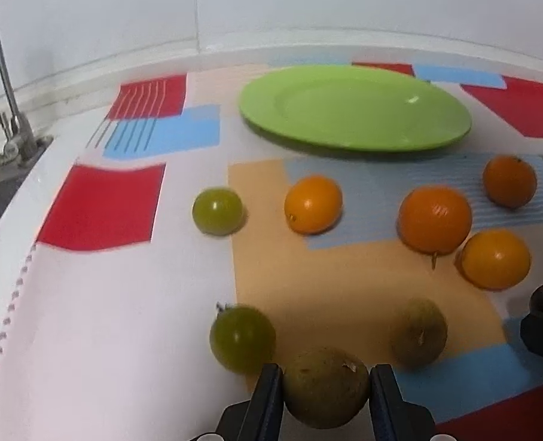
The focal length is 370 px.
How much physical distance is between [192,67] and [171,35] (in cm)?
5.4

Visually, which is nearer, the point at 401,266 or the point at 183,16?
the point at 401,266

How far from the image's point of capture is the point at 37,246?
200 mm

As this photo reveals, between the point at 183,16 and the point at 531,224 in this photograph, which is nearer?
the point at 531,224

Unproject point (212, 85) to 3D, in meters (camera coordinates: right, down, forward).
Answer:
(-0.074, -0.164, 0.419)

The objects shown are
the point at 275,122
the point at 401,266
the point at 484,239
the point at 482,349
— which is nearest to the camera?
the point at 482,349

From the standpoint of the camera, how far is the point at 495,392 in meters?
0.125

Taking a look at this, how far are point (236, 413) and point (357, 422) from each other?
0.063m

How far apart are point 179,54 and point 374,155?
29.8cm

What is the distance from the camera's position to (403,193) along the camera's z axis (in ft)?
0.781

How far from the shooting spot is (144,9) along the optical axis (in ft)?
1.275

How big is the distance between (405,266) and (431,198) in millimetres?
39

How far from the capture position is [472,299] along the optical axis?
16.6 centimetres

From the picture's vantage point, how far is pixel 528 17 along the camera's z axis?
1.354 ft

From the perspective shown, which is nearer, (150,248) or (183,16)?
(150,248)

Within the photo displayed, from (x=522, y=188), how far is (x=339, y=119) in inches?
6.82

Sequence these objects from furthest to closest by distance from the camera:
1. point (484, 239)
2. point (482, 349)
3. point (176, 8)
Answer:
1. point (176, 8)
2. point (484, 239)
3. point (482, 349)

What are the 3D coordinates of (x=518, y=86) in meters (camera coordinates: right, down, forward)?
(0.363, -0.225, 0.447)

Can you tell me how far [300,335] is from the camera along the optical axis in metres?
0.158

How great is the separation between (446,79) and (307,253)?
39.5cm

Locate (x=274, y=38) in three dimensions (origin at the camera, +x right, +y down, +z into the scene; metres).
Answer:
(-0.004, -0.238, 0.438)

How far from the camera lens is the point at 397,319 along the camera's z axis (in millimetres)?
138

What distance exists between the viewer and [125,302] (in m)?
0.179
